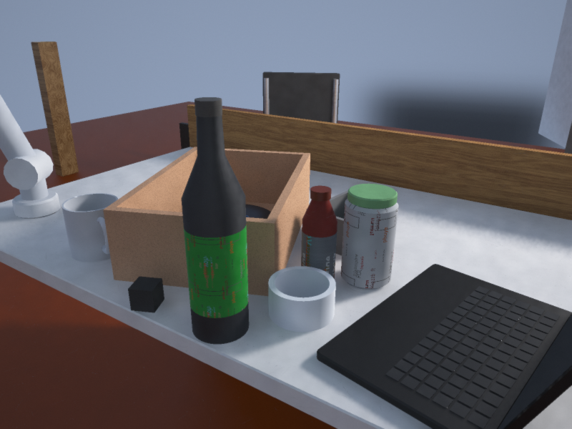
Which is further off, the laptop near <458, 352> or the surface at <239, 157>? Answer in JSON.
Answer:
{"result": "surface at <239, 157>"}
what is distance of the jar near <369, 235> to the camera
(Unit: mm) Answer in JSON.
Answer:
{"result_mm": 678}
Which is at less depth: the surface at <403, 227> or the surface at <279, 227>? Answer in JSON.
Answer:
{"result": "surface at <279, 227>"}
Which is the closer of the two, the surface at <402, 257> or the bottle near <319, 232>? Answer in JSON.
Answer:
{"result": "bottle near <319, 232>"}
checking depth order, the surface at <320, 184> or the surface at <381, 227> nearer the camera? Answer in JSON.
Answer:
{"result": "surface at <381, 227>"}
